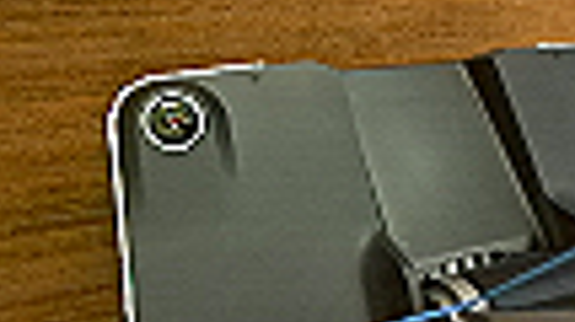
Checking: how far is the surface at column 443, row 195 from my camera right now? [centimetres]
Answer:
Estimated at 50.7 cm.
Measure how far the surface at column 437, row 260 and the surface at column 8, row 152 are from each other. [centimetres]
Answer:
approx 50.7 cm
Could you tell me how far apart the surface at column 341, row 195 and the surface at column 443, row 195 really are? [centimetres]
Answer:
Around 12.7 cm.
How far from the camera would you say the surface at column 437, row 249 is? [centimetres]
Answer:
Maybe 48.0 cm.
